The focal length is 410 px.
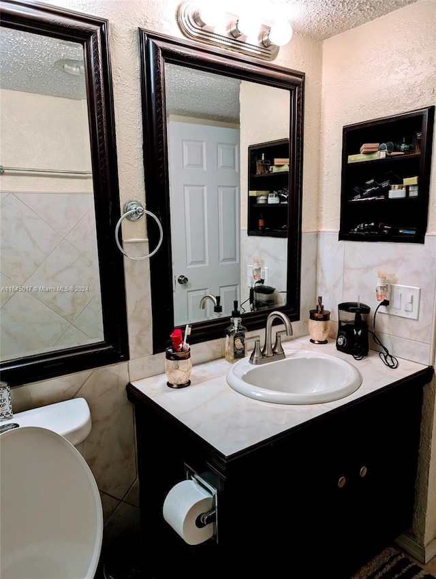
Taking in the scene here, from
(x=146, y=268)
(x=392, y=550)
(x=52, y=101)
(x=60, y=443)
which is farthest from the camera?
(x=392, y=550)

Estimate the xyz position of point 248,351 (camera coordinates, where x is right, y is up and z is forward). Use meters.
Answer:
(0.13, -0.26, 1.72)

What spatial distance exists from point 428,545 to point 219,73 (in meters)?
2.03

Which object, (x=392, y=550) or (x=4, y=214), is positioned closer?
(x=4, y=214)

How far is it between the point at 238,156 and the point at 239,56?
357 millimetres

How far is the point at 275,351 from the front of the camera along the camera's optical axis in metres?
1.60

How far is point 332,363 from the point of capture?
5.23ft

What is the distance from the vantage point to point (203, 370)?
154 cm

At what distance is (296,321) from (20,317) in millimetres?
1186

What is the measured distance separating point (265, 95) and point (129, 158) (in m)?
0.69

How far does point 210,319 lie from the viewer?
1.61 m

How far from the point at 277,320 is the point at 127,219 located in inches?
31.8

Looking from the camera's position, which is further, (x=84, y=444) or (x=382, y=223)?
(x=382, y=223)

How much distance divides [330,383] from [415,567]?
832 mm

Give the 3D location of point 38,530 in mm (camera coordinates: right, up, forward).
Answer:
(-425, -572, 969)

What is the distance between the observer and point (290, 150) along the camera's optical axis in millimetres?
1782

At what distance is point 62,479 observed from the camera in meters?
1.02

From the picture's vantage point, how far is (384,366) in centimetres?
158

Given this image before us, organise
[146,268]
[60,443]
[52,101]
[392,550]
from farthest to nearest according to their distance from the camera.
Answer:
[392,550] > [146,268] > [52,101] > [60,443]

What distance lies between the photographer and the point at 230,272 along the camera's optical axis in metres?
1.67

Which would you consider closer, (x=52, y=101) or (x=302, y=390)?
(x=52, y=101)

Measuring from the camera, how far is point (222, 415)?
121cm

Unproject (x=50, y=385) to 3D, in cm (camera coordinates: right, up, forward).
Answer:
(-52, -29, 126)
